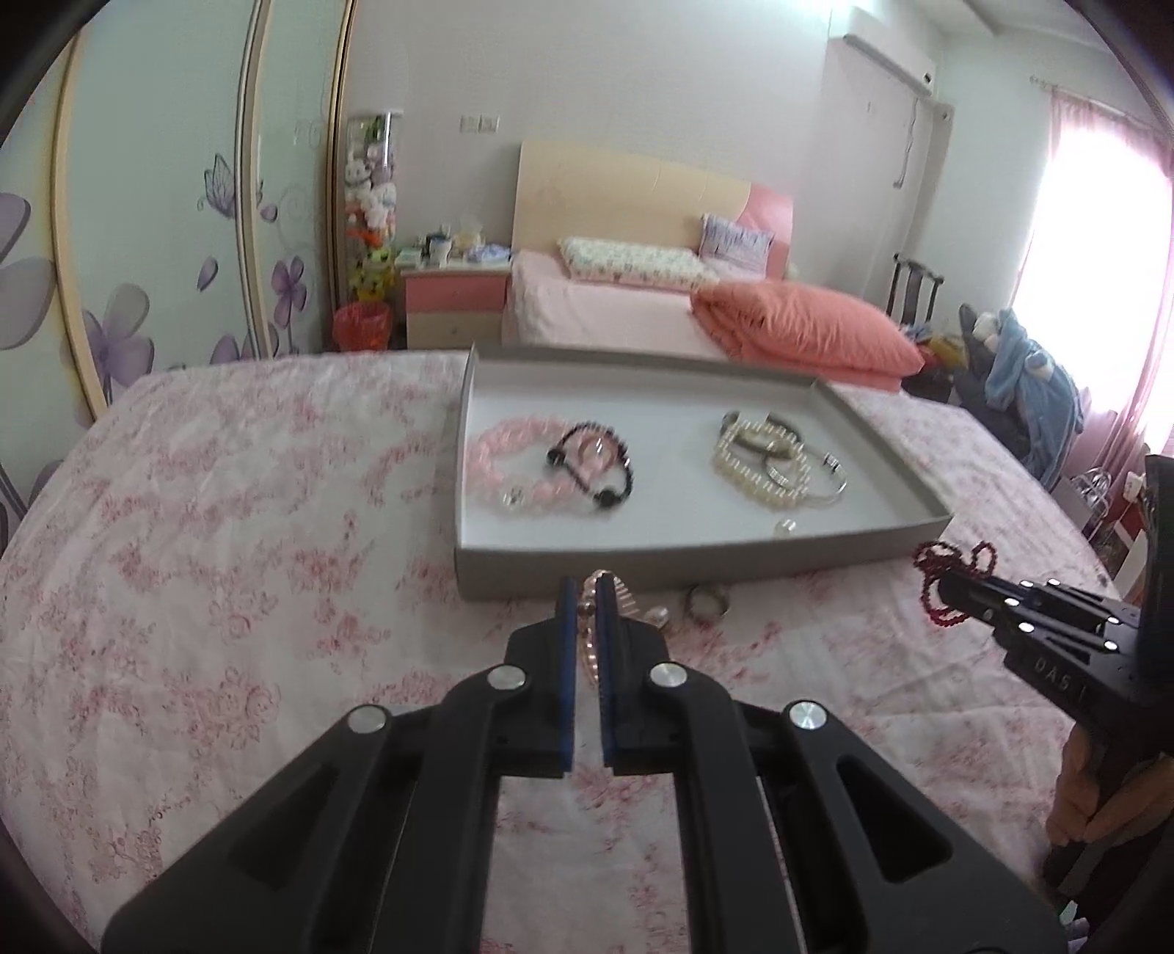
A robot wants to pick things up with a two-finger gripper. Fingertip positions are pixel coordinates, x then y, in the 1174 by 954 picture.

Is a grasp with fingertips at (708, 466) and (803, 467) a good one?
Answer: Yes

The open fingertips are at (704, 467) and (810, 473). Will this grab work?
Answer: Yes

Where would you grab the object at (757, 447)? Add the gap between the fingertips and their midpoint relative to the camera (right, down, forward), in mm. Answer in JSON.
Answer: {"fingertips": [[715, 434], [817, 491]], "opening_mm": 88, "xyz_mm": [131, -13, 310]}

